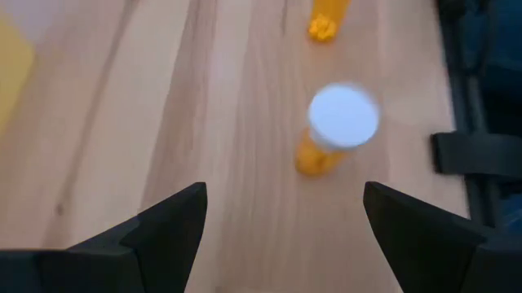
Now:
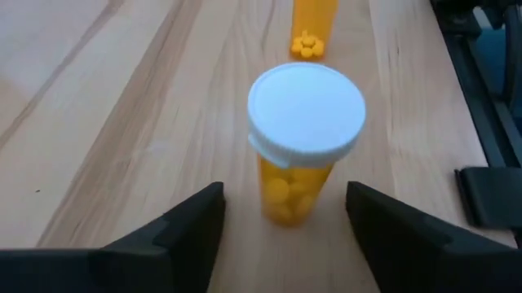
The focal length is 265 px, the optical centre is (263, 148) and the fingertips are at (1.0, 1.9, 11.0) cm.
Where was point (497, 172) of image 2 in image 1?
[459, 138]
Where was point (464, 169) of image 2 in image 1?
[436, 134]
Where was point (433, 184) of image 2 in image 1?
[414, 145]
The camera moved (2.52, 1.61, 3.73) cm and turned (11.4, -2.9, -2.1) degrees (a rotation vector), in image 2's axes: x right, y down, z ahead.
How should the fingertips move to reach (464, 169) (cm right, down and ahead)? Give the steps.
Same point in image 1: (436, 134)
Lens distortion: small
With the camera's turn undone = (436, 134) rotated by (-11.4, 2.9, 2.1) degrees = (458, 194)
Disparity in y = 194 - 169 = 25 px
Pixels from centre = 194 - 148 = 46 px
Depth = (focal length · move down - pixels from centre · move ahead) / disparity = (265 · 1.61 - 46 · 3.73) / 25 = (426.65 - 171.58) / 25 = 255.07 / 25 = 10.2 cm
Right of the camera ≈ 7.9 cm
Down from the camera ≈ 0.8 cm
From the fingertips = (right, down, depth) - fingertips = (7.9, 0.8, 10.2) - (1.0, 1.9, 11.0) = (6.9, -1.1, -0.8) cm
Between the fingers? no
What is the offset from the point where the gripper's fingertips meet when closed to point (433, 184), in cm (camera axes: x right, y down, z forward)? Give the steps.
Same point in image 1: (414, 145)
Lens distortion: small
With the camera's turn undone = (414, 145) rotated by (-11.4, 2.9, 2.1) degrees = (435, 205)
Disparity in y = 205 - 184 = 21 px
Pixels from centre = 205 - 148 = 57 px
Depth = (focal length · move down - pixels from centre · move ahead) / disparity = (265 · 1.61 - 57 · 3.73) / 21 = (426.65 - 212.61) / 21 = 214.04 / 21 = 10.2 cm
Right of the camera = (x - centre x) · depth / focal length = (433 - 263) · 10.2 / 265 = 6.5 cm
Down from the camera = (y - centre y) · depth / focal length = (184 - 148) · 10.2 / 265 = 1.4 cm
From the fingertips = (right, down, depth) - fingertips = (6.5, 1.4, 10.2) - (1.0, 1.9, 11.0) = (5.5, -0.5, -0.8) cm
Between the fingers? no
